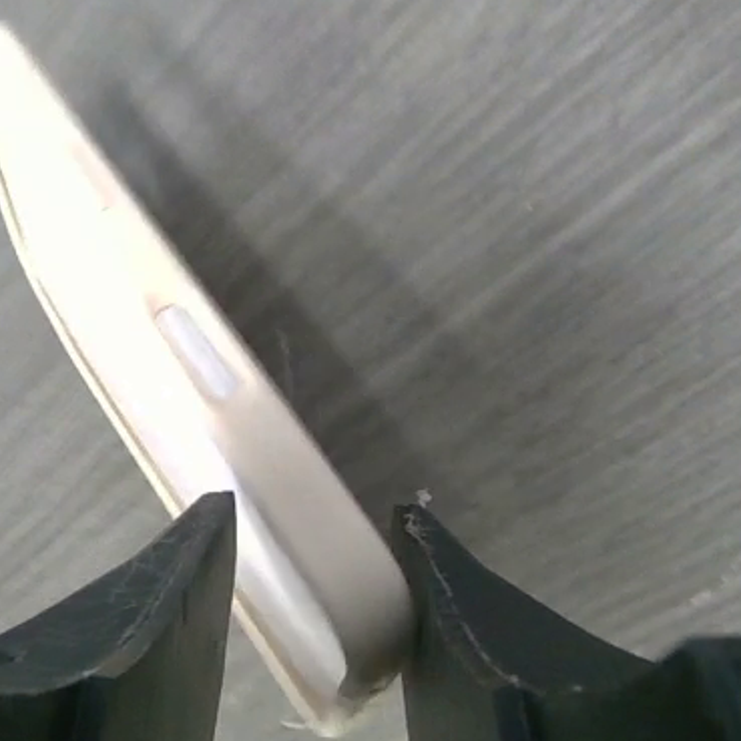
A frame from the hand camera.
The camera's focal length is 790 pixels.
### Should the jaws be shifted right to match up with the phone at pixel [171, 372]?
no

### Along the direction of approach, how far does the phone at pixel [171, 372] lie ahead of the tips (mm)?
19

